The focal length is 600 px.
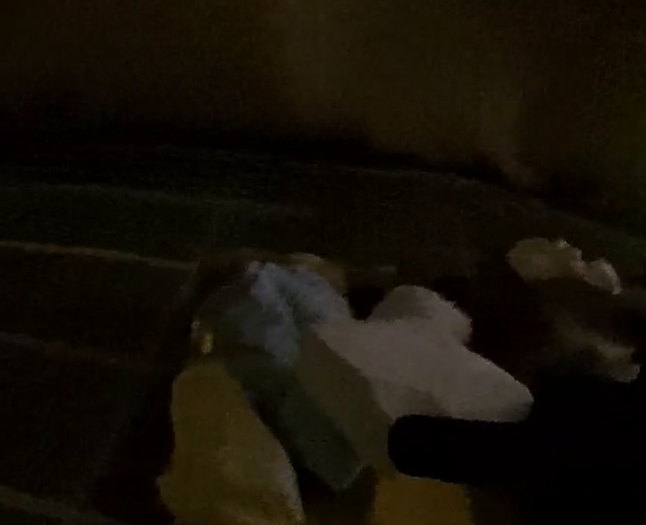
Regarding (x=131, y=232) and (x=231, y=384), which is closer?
(x=231, y=384)

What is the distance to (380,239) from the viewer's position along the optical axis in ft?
1.632

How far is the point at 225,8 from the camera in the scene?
52.8 centimetres

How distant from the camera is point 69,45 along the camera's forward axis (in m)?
0.538

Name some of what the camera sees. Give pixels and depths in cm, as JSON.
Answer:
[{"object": "yellow-white cloth", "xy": [241, 485], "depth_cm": 20.3}]

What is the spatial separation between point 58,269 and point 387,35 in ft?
1.231

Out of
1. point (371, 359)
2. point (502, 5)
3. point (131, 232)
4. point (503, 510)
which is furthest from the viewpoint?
point (502, 5)

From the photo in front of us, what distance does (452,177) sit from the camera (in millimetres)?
627

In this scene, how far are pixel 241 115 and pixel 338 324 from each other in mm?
401

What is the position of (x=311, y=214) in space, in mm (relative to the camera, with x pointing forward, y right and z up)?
(514, -9, 41)

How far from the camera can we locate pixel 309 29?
545 mm

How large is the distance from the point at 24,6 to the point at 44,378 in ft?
1.348

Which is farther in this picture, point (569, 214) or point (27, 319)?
point (569, 214)

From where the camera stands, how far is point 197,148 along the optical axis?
60.5 cm

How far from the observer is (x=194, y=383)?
247 millimetres

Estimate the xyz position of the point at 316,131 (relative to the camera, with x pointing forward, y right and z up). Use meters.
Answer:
(0.601, -0.002, 0.132)

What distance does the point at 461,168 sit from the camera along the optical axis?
0.626 meters

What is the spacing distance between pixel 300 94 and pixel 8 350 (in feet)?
1.242
